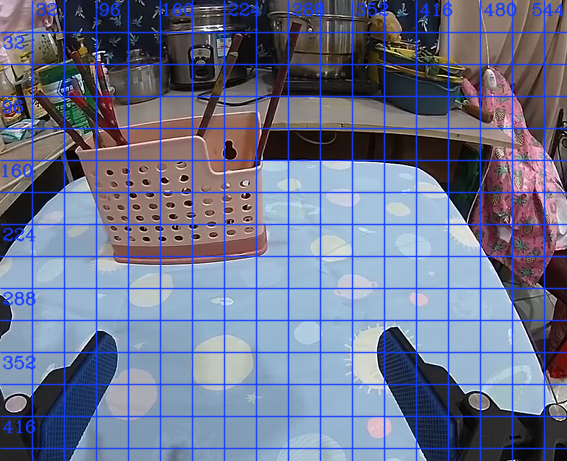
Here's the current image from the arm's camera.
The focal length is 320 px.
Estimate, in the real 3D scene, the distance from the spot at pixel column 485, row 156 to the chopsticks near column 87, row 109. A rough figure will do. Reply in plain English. A straight line from the spot at pixel column 485, row 156 to the chopsticks near column 87, row 109 would be 95 centimetres long.
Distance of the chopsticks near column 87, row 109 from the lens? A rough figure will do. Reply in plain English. From where the picture was taken, the chopsticks near column 87, row 109 is about 24 centimetres away.
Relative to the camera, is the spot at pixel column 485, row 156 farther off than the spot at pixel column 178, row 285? yes
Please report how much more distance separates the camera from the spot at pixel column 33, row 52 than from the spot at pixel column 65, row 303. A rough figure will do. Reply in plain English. The spot at pixel column 33, row 52 sits deeper in the scene than the spot at pixel column 65, row 303, by 47 centimetres.
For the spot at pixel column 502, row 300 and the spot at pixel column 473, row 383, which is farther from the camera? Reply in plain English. Between the spot at pixel column 502, row 300 and the spot at pixel column 473, row 383, the object deeper in the scene is the spot at pixel column 502, row 300.
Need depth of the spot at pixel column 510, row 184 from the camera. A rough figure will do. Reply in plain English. Along the camera's viewing axis, the spot at pixel column 510, row 184 is 75 centimetres out.
